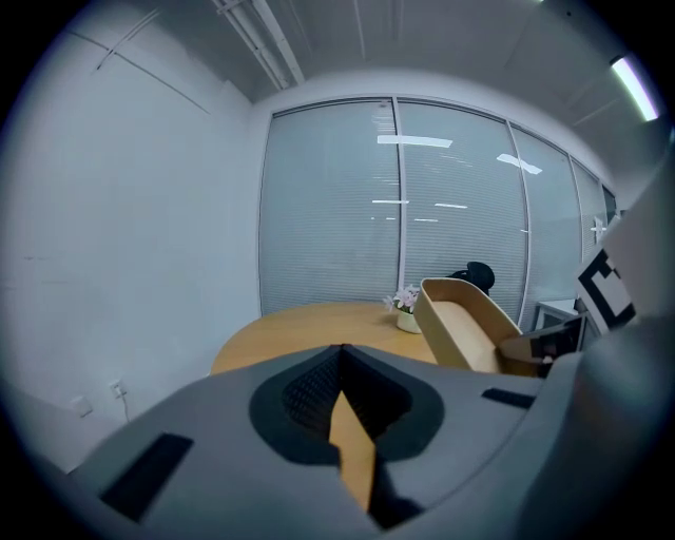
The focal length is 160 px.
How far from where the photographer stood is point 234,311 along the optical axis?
3.309 ft

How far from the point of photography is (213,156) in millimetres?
779

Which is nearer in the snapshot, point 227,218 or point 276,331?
point 276,331

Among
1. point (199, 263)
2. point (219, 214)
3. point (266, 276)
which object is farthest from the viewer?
point (266, 276)

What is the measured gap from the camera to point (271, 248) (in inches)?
43.84

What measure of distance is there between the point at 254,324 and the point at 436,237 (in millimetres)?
1139

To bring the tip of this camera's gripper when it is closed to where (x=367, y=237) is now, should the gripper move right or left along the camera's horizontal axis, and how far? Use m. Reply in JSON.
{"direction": "right", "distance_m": 0.179}

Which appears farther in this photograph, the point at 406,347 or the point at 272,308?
the point at 272,308

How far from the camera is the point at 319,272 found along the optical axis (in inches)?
42.54

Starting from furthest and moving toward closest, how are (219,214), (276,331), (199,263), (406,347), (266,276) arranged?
1. (266,276)
2. (219,214)
3. (199,263)
4. (276,331)
5. (406,347)

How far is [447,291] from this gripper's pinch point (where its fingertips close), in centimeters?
20.4

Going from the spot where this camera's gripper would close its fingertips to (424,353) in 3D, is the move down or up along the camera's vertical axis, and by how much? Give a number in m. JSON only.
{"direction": "down", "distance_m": 0.212}

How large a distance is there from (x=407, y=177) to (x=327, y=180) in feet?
1.780

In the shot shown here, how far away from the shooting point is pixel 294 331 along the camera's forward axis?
579 millimetres

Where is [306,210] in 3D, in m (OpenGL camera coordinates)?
(-0.223, 0.416, -1.048)

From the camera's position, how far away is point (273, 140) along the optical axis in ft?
3.353

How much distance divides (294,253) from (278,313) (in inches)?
18.60

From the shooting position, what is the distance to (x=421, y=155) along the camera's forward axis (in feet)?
2.913

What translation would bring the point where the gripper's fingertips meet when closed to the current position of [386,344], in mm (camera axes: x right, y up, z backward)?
(157, -202, -397)

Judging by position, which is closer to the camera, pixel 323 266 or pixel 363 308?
pixel 363 308

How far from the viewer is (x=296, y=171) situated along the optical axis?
3.367ft

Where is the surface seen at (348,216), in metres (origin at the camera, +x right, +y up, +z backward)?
(0.065, 0.354, -1.013)

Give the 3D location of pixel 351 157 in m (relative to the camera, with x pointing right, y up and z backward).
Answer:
(0.090, 0.783, -0.964)

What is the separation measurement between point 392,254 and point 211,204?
1.248 metres

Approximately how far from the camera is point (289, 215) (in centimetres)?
106.8

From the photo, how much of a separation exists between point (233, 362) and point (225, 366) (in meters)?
0.027

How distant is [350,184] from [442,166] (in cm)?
66.6
